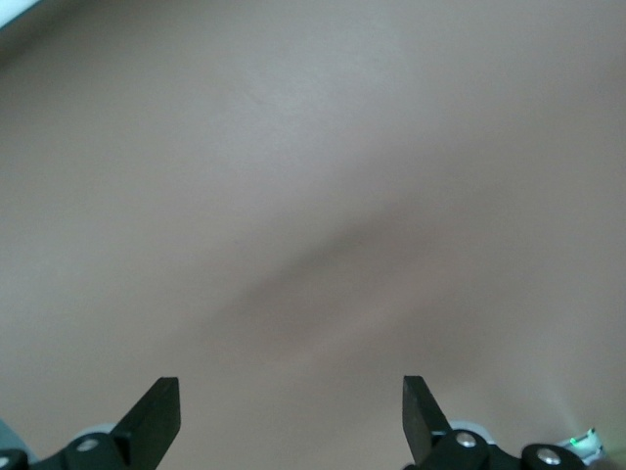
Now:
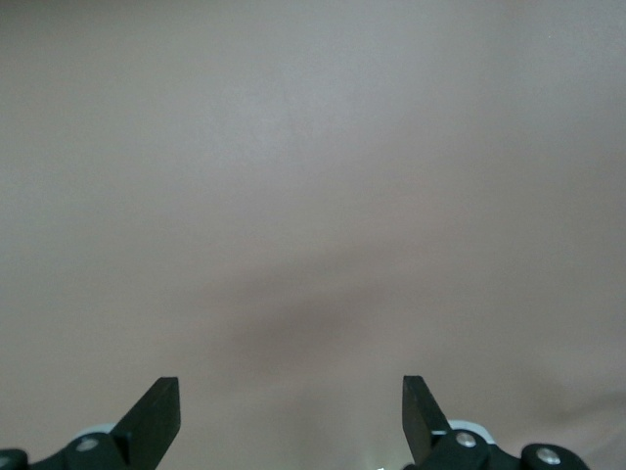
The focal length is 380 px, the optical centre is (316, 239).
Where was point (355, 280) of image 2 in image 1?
[530, 232]
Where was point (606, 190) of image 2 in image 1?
out of view
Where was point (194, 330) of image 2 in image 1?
[367, 335]
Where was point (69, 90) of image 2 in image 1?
[170, 119]
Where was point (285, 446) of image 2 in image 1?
[489, 426]
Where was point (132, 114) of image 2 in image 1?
[242, 123]
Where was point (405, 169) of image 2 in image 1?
[563, 88]
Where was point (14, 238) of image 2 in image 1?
[160, 293]
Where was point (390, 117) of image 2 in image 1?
[533, 31]
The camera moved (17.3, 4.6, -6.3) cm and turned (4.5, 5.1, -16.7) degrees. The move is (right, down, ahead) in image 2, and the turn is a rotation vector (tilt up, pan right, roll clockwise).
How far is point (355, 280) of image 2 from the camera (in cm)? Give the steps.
In image 1: (530, 232)
Lens distortion: small
With the camera's turn undone = (530, 232) rotated by (-4.5, -5.1, 16.7) degrees = (478, 316)
Parallax in x = 478 - 355 = 123 px
Pixels from centre = 478 - 316 = 162 px
Depth = (focal length · move right - pixels from centre · move ahead) / parallax = (380 · 17.3 - 162 · (-6.3)) / 123 = (6574 - (-1020.6)) / 123 = 7594.6 / 123 = 61.7 cm
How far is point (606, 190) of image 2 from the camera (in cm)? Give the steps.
In image 1: out of view, so can't triangulate
Depth ≈ 61.0 cm
